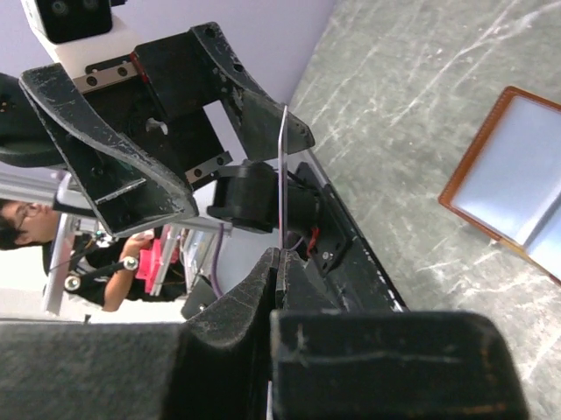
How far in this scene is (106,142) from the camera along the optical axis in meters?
0.196

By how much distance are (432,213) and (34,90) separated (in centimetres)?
32.8

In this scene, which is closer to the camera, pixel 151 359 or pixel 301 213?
pixel 151 359

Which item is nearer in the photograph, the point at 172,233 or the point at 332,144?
the point at 332,144

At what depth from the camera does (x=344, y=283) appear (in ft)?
1.519

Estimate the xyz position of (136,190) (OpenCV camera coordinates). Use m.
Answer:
(-0.078, -0.011, 0.209)

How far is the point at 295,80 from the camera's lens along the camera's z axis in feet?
2.397

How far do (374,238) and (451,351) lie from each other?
0.414m

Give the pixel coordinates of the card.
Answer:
(281, 175)

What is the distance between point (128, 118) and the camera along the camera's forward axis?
0.823 feet

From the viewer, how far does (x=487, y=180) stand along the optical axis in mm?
294

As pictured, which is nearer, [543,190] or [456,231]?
[543,190]

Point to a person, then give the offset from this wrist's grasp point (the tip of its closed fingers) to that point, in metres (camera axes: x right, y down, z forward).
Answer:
(16, 233), offset (-1.022, 0.072, 1.356)

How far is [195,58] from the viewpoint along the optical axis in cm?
26.3

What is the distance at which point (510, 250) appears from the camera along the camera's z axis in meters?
0.288

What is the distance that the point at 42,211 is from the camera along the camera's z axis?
1539 mm

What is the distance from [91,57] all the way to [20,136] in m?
0.082

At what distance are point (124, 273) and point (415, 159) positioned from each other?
1314 millimetres

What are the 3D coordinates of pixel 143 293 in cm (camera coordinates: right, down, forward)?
(-55.8, 34.2, 157.6)
